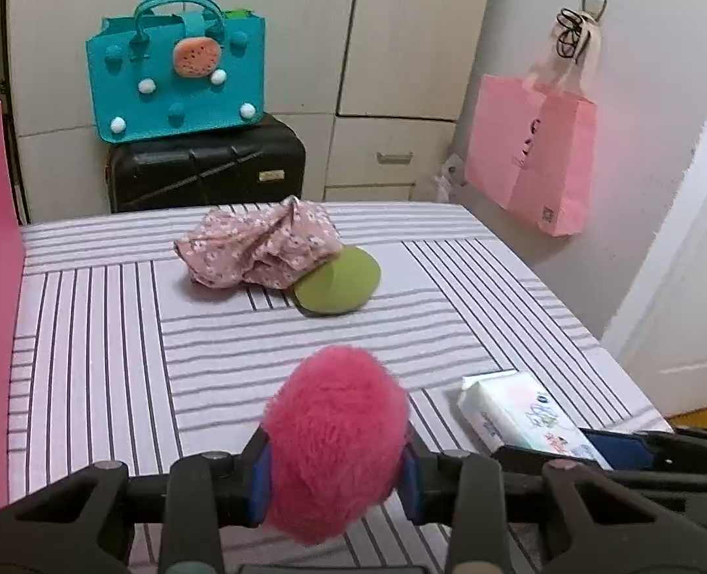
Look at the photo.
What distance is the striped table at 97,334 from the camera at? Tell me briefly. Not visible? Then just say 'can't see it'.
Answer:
Somewhere near 240 millimeters.
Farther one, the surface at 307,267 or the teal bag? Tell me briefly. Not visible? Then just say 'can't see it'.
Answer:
The teal bag, I'd say.
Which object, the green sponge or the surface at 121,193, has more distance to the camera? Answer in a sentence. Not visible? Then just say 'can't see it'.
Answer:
I think the surface at 121,193.
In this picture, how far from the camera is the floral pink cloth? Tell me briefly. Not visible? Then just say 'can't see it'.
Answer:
250 millimeters, roughly.
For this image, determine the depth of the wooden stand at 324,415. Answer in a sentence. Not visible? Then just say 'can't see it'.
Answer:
can't see it
